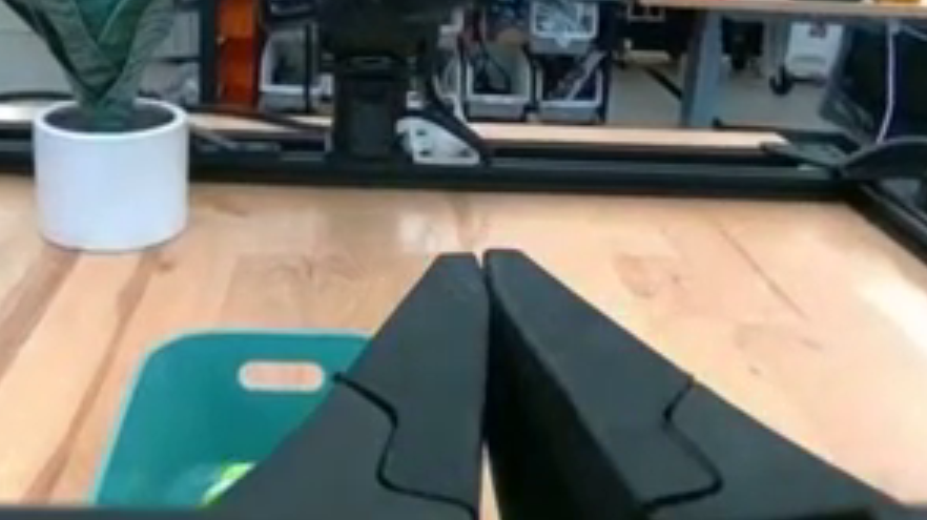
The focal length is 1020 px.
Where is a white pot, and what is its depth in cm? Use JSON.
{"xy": [108, 174], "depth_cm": 61.8}
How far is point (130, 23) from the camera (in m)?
0.61
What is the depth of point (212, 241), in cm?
65.4
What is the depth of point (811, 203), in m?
0.76
